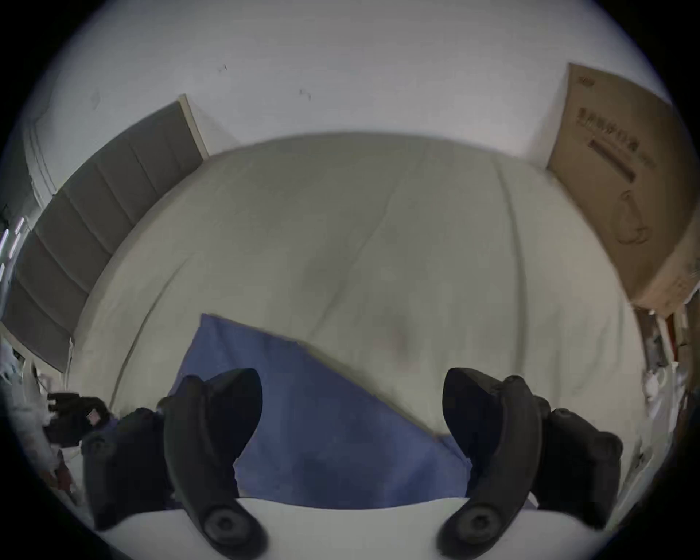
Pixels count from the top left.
relative depth point [428, 116] wrt point [480, 392] (m): 0.437
relative depth point [526, 234] wrt point [326, 426] (m): 0.107
relative depth point [195, 188] wrt point [273, 313] (m): 0.262
measured depth of point [327, 380] (m): 0.171
est. distance point [526, 234] to point [480, 392] (m): 0.329
distance between point [195, 188] and point [326, 426] (m): 0.691
point [273, 313] → point [327, 380] length (m): 0.095
